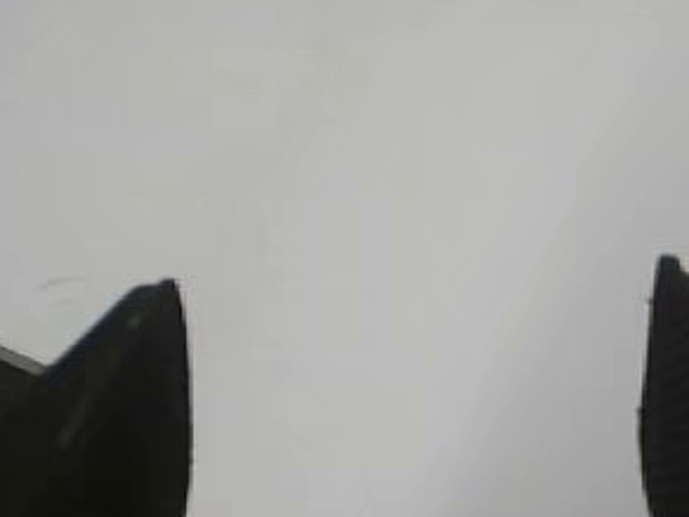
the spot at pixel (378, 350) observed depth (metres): 0.36
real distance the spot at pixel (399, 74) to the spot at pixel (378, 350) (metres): 0.11
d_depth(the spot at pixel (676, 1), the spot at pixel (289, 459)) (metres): 0.07
